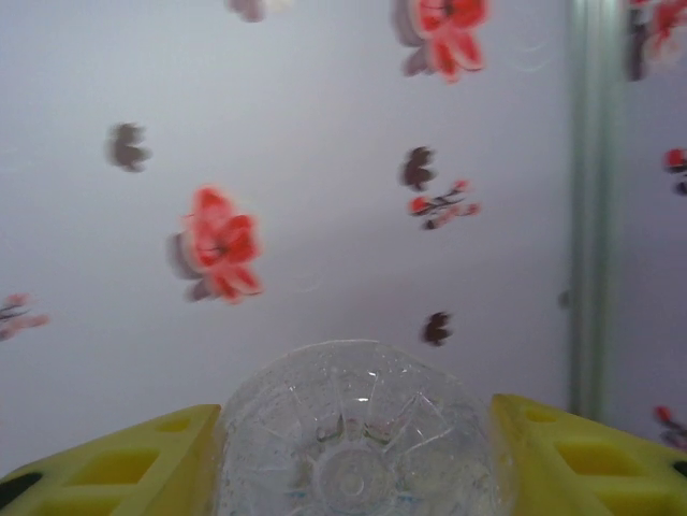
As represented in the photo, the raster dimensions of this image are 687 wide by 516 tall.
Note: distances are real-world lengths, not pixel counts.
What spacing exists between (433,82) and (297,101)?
4.88 inches

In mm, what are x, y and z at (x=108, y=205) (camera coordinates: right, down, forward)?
(-218, -48, 381)

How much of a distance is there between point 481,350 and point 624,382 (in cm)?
15.0

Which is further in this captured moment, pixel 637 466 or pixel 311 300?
pixel 311 300

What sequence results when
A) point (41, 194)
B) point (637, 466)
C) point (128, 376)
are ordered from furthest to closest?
point (128, 376), point (41, 194), point (637, 466)

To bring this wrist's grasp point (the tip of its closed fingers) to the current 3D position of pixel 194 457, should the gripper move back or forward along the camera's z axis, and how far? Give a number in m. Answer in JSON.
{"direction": "back", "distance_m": 0.017}

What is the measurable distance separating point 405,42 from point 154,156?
0.803 ft

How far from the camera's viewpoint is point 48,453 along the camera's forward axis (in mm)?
463

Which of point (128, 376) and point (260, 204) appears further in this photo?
point (128, 376)

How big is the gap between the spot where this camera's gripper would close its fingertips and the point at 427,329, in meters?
0.38

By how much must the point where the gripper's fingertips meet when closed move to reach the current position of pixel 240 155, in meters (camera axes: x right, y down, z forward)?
(-0.098, -0.131, 0.288)

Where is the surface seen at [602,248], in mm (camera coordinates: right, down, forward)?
(261, -10, 422)

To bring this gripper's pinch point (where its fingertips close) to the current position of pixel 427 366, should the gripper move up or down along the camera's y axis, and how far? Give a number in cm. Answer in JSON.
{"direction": "down", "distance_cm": 8.6}

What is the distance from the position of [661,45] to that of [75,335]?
0.58 m

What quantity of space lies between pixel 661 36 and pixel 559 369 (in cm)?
35.1

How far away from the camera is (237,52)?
0.35 metres

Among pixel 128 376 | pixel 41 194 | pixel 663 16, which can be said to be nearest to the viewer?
pixel 663 16

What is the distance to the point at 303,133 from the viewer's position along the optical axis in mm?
381

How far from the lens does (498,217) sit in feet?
1.40

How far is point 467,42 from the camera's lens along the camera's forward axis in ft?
1.22

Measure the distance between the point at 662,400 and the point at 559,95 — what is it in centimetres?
30.8

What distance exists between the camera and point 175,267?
0.41m

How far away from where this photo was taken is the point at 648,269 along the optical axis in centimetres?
37.9

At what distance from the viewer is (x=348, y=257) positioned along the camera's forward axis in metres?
0.42

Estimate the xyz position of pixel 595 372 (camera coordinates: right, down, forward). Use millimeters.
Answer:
(280, 128, 467)

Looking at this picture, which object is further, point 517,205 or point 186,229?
point 517,205

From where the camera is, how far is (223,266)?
41.3cm
